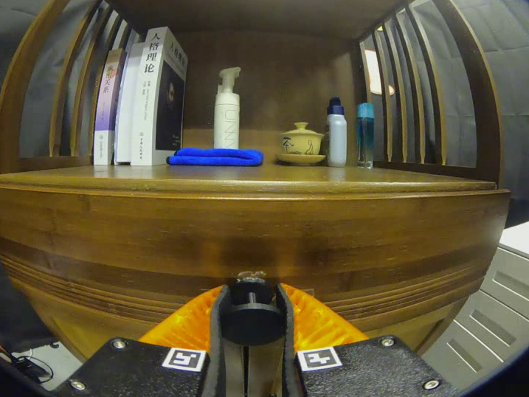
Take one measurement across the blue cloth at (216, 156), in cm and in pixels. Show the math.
True size ≈ 14.0 cm
Endpoints: (171, 156), (263, 158)
Size in pixels = √((263 − 171)² + (158 − 156)²) = 92 px
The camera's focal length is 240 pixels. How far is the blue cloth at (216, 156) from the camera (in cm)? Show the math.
Distance from the camera = focal length × true size ÷ size in pixels = 240 × 14.0 ÷ 92 = 36.5 cm
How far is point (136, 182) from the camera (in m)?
0.16
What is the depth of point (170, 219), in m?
0.16
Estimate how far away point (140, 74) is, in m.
0.31
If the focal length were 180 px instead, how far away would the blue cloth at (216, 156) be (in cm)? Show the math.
Distance from the camera = focal length × true size ÷ size in pixels = 180 × 14.0 ÷ 92 = 27.4 cm
